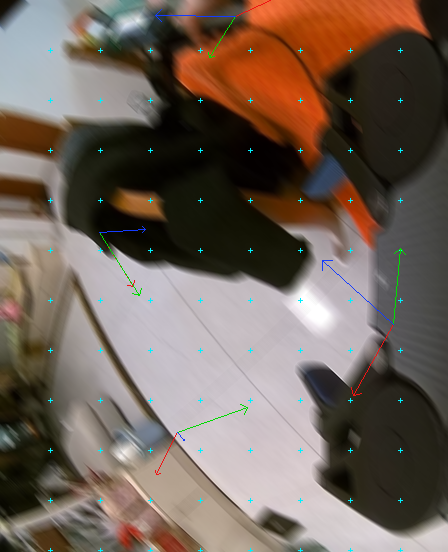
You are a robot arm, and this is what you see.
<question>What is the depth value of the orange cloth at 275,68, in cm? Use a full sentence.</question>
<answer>From the lens, the orange cloth at 275,68 is about 25.7 centimetres away.</answer>
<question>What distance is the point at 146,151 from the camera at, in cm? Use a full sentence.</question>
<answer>The camera sees the point at 146,151 at a depth of 24.3 centimetres.</answer>
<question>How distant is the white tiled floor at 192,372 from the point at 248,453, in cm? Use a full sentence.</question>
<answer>Measured in 3D, the distance from the point at 248,453 to the white tiled floor at 192,372 is 55.9 centimetres.</answer>
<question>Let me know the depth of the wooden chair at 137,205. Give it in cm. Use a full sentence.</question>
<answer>The camera is separated from the wooden chair at 137,205 by 21.7 centimetres.</answer>
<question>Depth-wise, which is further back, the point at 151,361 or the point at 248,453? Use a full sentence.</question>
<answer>As for the point at 151,361 and the point at 248,453, the farther away is the point at 151,361.</answer>
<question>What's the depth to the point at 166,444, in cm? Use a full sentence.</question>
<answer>The z-distance from the camera to the point at 166,444 is 143.5 centimetres.</answer>
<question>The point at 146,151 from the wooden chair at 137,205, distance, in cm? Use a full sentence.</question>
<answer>distance from the point at 146,151 to the wooden chair at 137,205 is roughly 7.6 centimetres</answer>
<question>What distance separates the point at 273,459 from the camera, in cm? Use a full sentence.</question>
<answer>The camera is separated from the point at 273,459 by 109.8 centimetres.</answer>
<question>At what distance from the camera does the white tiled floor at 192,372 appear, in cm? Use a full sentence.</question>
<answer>The camera sees the white tiled floor at 192,372 at a depth of 131.7 centimetres.</answer>
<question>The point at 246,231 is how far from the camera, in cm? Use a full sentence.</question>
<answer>The camera is separated from the point at 246,231 by 20.8 centimetres.</answer>
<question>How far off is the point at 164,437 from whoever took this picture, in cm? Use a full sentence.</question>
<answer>In camera coordinates, the point at 164,437 has a depth of 143.1 centimetres.</answer>
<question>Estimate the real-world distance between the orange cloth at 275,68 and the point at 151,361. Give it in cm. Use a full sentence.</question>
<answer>The estimated distance from the point at 151,361 to the orange cloth at 275,68 is 157.0 centimetres.</answer>
